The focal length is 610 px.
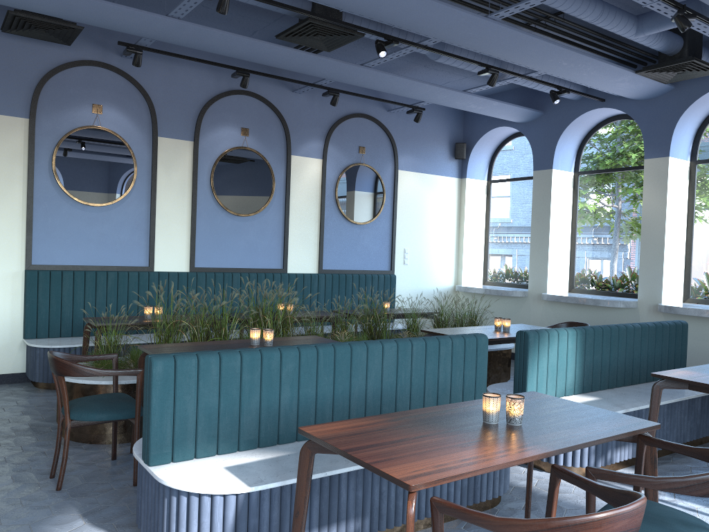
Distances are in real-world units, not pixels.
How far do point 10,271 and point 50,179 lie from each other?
1.02m

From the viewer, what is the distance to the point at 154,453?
110 inches

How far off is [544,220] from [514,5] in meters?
3.98

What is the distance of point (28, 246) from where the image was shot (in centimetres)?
624

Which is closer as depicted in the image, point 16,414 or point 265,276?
point 16,414

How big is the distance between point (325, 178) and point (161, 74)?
7.92ft

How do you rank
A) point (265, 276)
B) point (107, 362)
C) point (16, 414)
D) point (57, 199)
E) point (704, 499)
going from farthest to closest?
point (265, 276)
point (57, 199)
point (16, 414)
point (107, 362)
point (704, 499)

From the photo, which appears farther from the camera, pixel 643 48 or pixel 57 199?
pixel 643 48

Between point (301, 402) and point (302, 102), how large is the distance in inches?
220

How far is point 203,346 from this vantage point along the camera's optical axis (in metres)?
4.31

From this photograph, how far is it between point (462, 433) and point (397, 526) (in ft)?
3.14

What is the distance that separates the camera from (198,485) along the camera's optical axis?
2.59 metres

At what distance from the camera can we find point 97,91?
6.57 metres

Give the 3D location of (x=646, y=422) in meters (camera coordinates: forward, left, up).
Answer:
(2.71, -1.29, -0.69)

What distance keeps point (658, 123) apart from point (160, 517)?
6801mm

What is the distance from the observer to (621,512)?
65.6 inches

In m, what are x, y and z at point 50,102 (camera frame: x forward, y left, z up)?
(6.32, 3.13, 1.69)

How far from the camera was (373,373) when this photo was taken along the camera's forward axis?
3489 mm

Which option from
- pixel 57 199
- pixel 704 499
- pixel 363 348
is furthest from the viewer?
pixel 57 199

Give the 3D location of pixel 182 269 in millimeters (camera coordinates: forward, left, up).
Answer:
(7188, 2014, -36)

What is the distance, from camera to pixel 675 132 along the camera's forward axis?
23.0 ft

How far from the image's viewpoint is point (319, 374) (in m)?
3.28

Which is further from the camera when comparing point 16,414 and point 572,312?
point 572,312
